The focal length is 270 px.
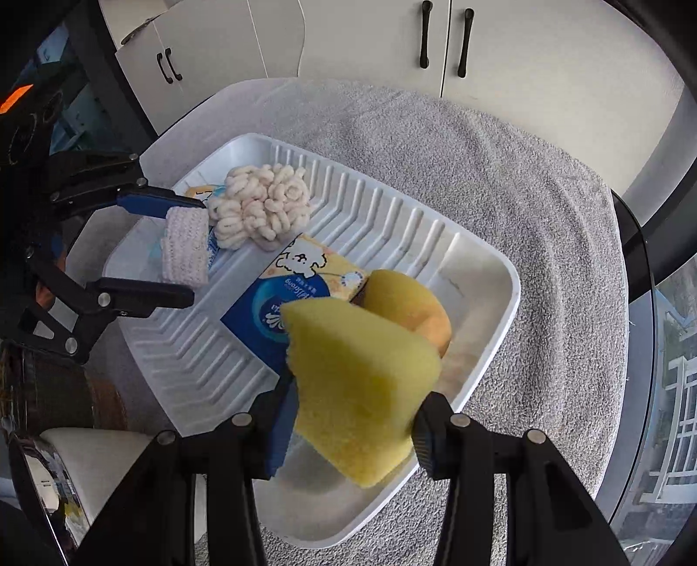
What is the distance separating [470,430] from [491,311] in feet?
0.28

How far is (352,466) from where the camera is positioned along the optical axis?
8.7cm

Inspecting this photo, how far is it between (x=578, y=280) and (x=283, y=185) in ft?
0.79

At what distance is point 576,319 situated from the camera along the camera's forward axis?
5.83 inches

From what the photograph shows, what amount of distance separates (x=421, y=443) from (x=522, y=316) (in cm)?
12.7

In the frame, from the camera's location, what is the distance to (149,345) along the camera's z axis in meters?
0.14

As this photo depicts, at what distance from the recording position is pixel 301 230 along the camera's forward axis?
190mm

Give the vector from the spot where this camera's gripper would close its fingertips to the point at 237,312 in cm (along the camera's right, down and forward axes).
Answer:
(-6.4, -3.0, 1.1)

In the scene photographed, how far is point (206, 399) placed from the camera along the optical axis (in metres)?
0.15

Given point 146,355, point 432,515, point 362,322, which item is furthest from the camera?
point 146,355

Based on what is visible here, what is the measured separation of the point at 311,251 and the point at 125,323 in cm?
14.6

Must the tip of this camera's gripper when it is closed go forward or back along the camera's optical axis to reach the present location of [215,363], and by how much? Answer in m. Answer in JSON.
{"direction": "forward", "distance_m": 0.027}

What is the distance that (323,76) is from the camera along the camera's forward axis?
1.260 feet

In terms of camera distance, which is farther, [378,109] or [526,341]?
[378,109]

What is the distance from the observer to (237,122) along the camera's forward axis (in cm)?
28.2

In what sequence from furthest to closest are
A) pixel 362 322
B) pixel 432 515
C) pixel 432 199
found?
pixel 432 199, pixel 432 515, pixel 362 322

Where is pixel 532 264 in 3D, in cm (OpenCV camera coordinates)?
(13.8, -2.8, 16.6)

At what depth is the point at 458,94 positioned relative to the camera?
0.32 metres

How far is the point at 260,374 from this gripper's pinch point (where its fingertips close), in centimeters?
6.0

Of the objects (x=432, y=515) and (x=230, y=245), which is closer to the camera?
(x=432, y=515)

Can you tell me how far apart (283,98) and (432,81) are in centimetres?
24.6

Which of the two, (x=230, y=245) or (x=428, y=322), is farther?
(x=230, y=245)

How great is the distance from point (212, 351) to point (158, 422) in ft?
0.24

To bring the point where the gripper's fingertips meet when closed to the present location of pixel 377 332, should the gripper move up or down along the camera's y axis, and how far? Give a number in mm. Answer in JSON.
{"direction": "up", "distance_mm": 27}

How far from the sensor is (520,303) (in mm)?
158

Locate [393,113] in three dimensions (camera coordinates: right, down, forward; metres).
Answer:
(0.053, -0.224, 0.257)

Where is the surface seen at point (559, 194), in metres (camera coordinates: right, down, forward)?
(0.214, -0.109, 0.193)
